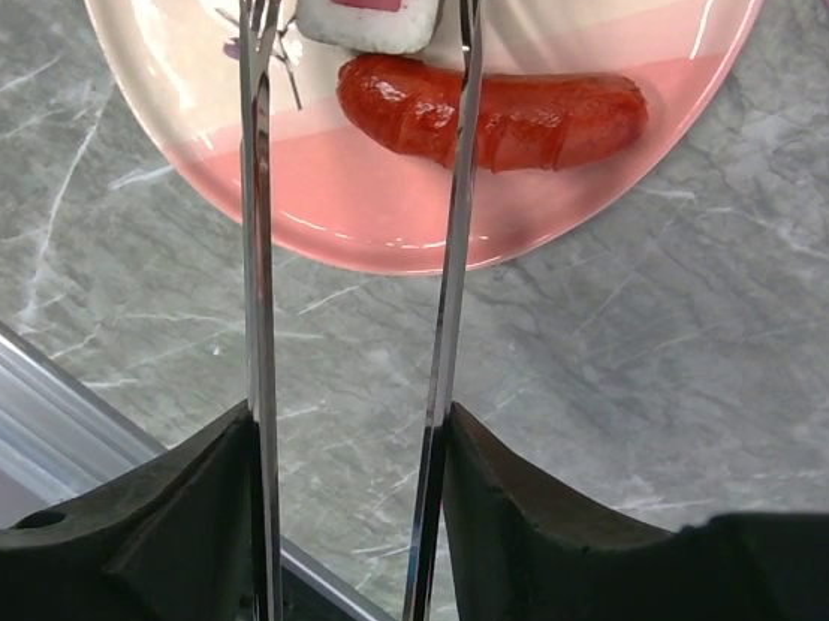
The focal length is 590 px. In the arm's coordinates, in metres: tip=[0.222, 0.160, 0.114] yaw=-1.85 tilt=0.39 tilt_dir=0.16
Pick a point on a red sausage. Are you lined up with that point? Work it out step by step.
Red sausage: at (540, 121)
Where the gripper would land: (399, 272)
Error right in the image ≈ 0.043 m
Error up in the image ≈ 0.060 m
Image right, in the arm's axes = (cos(yaw), sin(yaw)) = (cos(-1.85), sin(-1.85)) = (-0.276, -0.961)
Image up, in the arm's axes = (-sin(yaw), cos(yaw)) = (0.961, -0.276)
Move = error right × image right + error up × image up = 0.043 × (-0.276, -0.961) + 0.060 × (0.961, -0.276) = (0.046, -0.058) m
Goal = tip + move = (0.222, 0.160) + (0.046, -0.058) = (0.268, 0.102) m
Distance to move = √(0.046² + (-0.058)²) = 0.074 m
Lined up (within 0.02 m)? 0.074 ≥ 0.02, so no
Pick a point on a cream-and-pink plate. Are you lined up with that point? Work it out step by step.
Cream-and-pink plate: at (356, 207)
Where the gripper would land: (399, 272)
Error right in the image ≈ -0.018 m
Error up in the image ≈ 0.023 m
Image right, in the arm's axes = (cos(yaw), sin(yaw)) = (cos(-1.85), sin(-1.85)) = (-0.276, -0.961)
Image up, in the arm's axes = (-sin(yaw), cos(yaw)) = (0.961, -0.276)
Move = error right × image right + error up × image up = -0.018 × (-0.276, -0.961) + 0.023 × (0.961, -0.276) = (0.027, 0.011) m
Goal = tip + move = (0.222, 0.160) + (0.027, 0.011) = (0.249, 0.171) m
Distance to move = √(0.027² + 0.011²) = 0.029 m
Lined up (within 0.02 m)? 0.029 ≥ 0.02, so no
